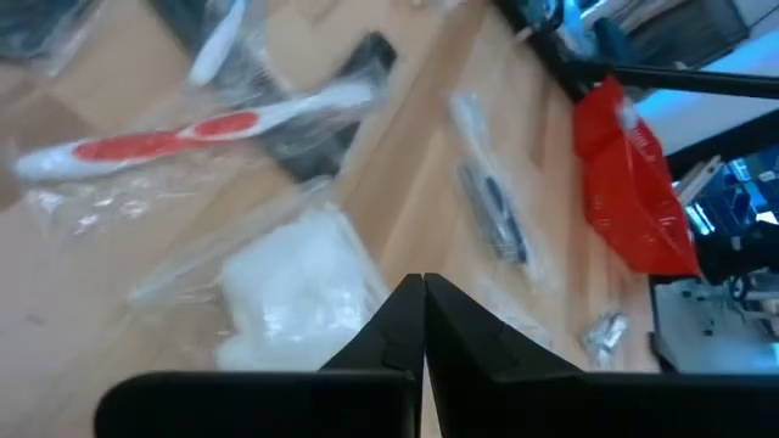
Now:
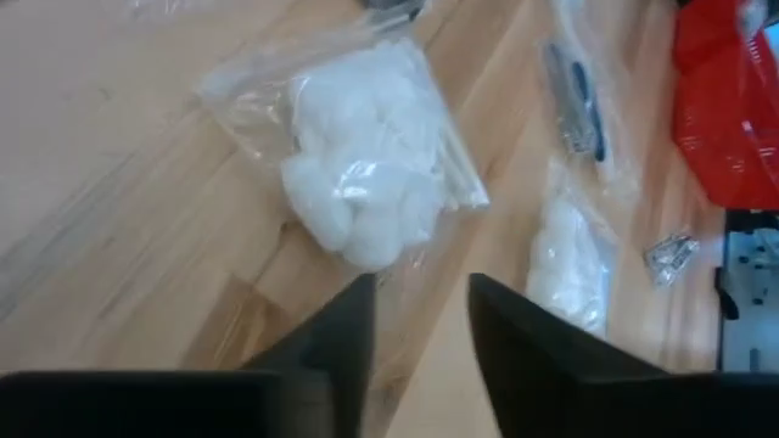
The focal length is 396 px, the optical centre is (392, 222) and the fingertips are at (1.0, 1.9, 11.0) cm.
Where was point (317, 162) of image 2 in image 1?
[249, 343]
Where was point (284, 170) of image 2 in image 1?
[218, 357]
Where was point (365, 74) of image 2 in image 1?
[292, 249]
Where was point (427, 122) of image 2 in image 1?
[352, 280]
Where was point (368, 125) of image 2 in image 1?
[297, 298]
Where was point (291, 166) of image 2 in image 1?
[225, 351]
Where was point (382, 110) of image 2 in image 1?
[310, 280]
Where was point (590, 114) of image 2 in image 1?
[508, 224]
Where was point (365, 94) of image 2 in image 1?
[293, 268]
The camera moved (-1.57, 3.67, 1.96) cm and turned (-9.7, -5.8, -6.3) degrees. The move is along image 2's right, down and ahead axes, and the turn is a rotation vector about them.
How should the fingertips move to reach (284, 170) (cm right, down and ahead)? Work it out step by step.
In image 1: (218, 357)
Lens distortion: small
With the camera's turn undone = (218, 357) rotated by (9.7, 5.8, 6.3) degrees = (260, 266)
Disparity in y = 266 - 170 = 96 px
Pixels from centre = 266 - 222 = 44 px
Depth = (focal length * move down - pixels from centre * move ahead) / disparity = (396 * 3.67 - 44 * 1.96) / 96 = (1453.32 - 86.24) / 96 = 1367.08 / 96 = 14.2 cm
Right of the camera = (x - centre x) * depth / focal length = (284 - 392) * 14.2 / 396 = -3.9 cm
Down from the camera = (y - centre y) * depth / focal length = (170 - 222) * 14.2 / 396 = -1.9 cm
Offset = (right, down, depth) - fingertips = (-3.9, -1.9, 14.2) - (1.0, 1.9, 11.0) = (-4.9, -3.8, 3.2) cm
Is that point where the fingertips would close? no
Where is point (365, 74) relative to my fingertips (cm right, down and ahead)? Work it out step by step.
In image 1: (292, 249)
Lens distortion: small
With the camera's turn undone = (292, 249) rotated by (9.7, 5.8, 6.3) degrees = (335, 173)
Disparity in y = 173 - 74 = 99 px
Pixels from centre = 173 - 222 = -49 px
Depth = (focal length * move down - pixels from centre * move ahead) / disparity = (396 * 3.67 - (-49) * 1.96) / 99 = (1453.32 - (-96.04)) / 99 = 1549.36 / 99 = 15.7 cm
Right of the camera = (x - centre x) * depth / focal length = (365 - 392) * 15.7 / 396 = -1.1 cm
Down from the camera = (y - centre y) * depth / focal length = (74 - 222) * 15.7 / 396 = -5.9 cm
Offset = (right, down, depth) - fingertips = (-1.1, -5.9, 15.7) - (1.0, 1.9, 11.0) = (-2.1, -7.8, 4.7) cm
Is that point where the fingertips would close? no
